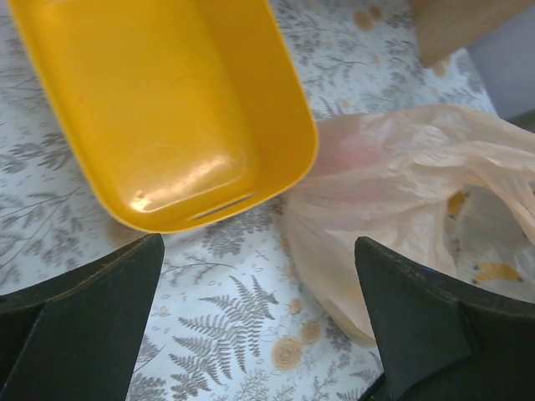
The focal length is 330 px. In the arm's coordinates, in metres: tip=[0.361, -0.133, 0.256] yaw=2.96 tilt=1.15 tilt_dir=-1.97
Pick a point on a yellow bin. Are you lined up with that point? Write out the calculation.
Yellow bin: pixel (177, 98)
Where the gripper would land if it went straight down: (170, 262)
Error right in the image: about -0.005 m (as if seen from straight overhead; perspective puts the point's pixel right of the landing spot)
Error up in the image: about 0.189 m
Image right, in the arm's axes = (cos(yaw), sin(yaw)) = (cos(2.96), sin(2.96)) = (-0.984, 0.181)
Image up, in the arm's axes = (-sin(yaw), cos(yaw)) = (-0.181, -0.984)
Move = error right * image right + error up * image up = -0.005 * (-0.984, 0.181) + 0.189 * (-0.181, -0.984) = (-0.029, -0.187) m
Goal = tip + move = (0.361, -0.133) + (-0.029, -0.187) = (0.332, -0.320) m
Length of the move = sqrt((-0.029)^2 + (-0.187)^2) = 0.189 m
Lined up (within 0.02 m)? 0.189 >= 0.02, so no
